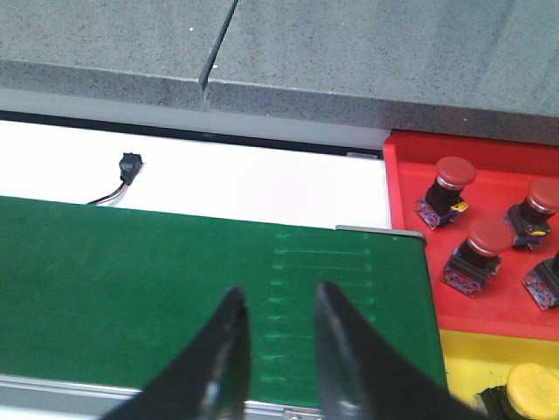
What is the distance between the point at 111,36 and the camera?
52.0 cm

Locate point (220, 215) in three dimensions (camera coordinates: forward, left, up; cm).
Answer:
(46.7, 6.1, -1.7)

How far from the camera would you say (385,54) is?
20.64 inches

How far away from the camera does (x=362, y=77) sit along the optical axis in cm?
48.8

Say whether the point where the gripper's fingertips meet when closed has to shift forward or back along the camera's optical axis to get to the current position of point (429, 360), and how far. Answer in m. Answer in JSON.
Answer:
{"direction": "forward", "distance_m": 0.185}

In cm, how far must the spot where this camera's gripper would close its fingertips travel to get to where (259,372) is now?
19.4

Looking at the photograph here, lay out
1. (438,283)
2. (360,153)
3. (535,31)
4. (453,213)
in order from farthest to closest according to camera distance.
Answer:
(535,31)
(360,153)
(453,213)
(438,283)

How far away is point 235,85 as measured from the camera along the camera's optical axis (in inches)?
18.51

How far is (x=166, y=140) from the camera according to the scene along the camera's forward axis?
54.3 cm

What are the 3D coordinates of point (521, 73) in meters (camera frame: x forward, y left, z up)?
(0.509, -0.286, 0.148)

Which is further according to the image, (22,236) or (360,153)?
(360,153)

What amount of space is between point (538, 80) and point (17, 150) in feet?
2.020

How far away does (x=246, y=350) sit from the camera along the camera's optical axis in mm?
105

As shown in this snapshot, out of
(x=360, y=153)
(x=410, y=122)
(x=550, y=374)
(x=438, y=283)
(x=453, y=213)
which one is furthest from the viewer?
(x=360, y=153)

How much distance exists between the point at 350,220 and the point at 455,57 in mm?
244

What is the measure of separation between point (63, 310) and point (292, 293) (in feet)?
0.547

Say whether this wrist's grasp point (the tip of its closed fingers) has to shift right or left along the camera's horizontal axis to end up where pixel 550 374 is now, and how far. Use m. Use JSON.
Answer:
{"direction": "right", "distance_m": 0.180}

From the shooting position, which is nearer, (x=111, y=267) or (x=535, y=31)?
(x=111, y=267)

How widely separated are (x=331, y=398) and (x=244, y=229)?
0.898ft

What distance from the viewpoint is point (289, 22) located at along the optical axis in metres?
0.569

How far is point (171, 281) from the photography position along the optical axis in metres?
0.332

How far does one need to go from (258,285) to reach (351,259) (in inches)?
3.14

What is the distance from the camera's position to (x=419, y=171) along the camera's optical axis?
1.712 ft

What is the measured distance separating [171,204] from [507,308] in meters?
0.351

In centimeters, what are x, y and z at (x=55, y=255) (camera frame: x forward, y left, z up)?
(34.3, 17.5, -4.3)

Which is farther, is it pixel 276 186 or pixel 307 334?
pixel 276 186

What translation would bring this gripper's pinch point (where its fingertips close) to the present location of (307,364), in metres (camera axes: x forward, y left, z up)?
(0.180, -0.018, -0.080)
